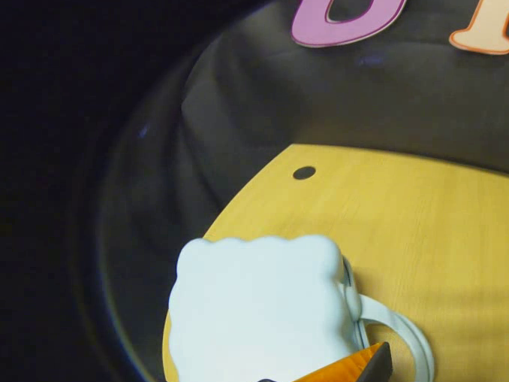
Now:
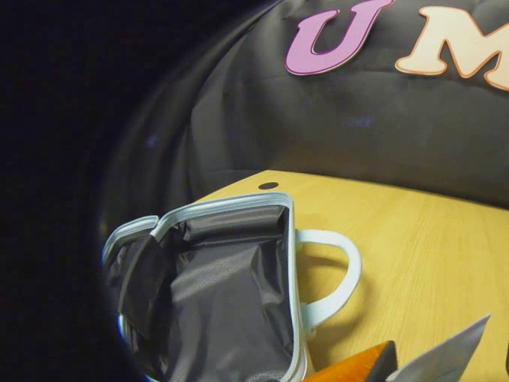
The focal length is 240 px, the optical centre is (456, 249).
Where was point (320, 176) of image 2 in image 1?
[360, 151]
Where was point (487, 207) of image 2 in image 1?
out of view
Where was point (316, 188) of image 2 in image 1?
[364, 172]
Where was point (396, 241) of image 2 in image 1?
[473, 248]
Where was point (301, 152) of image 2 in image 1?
[333, 128]
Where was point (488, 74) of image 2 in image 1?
out of view
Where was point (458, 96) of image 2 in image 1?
out of view
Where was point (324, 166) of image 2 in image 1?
[365, 142]
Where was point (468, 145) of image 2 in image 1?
out of view
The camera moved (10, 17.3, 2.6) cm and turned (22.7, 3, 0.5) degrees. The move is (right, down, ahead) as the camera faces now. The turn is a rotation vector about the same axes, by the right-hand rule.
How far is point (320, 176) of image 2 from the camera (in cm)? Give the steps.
In image 1: (360, 151)
Lens distortion: too large to triangulate
Depth ≈ 56.4 cm
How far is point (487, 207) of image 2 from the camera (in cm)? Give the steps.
In image 1: out of view, so can't triangulate
Depth ≈ 57.6 cm
